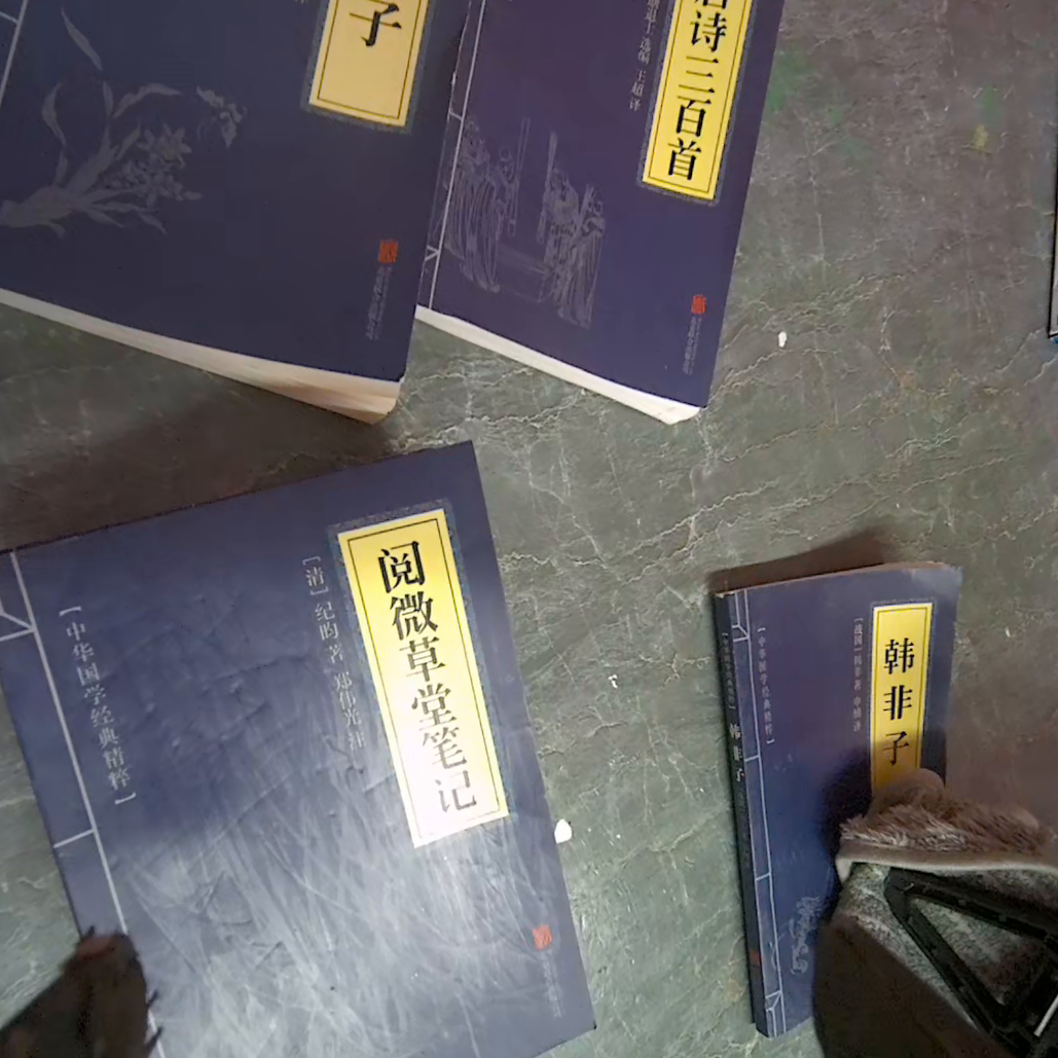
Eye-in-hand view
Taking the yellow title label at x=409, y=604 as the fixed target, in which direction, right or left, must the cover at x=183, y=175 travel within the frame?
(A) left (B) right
B
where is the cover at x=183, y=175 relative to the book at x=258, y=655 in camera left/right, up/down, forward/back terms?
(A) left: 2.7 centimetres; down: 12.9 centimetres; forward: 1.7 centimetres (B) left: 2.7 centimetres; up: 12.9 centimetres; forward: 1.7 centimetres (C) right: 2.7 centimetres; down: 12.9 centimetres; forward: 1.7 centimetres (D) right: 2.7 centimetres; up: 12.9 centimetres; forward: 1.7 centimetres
B
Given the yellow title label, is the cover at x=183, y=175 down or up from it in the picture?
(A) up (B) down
A
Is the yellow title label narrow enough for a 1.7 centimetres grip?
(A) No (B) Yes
A
